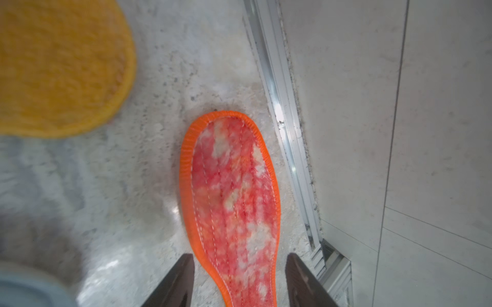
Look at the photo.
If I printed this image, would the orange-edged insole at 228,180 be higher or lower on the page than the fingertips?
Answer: higher
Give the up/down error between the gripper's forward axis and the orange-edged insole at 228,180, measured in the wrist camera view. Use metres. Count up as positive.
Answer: +0.025
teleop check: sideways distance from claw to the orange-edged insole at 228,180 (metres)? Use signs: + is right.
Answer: -0.008
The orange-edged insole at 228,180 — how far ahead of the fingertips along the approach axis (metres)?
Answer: 0.037
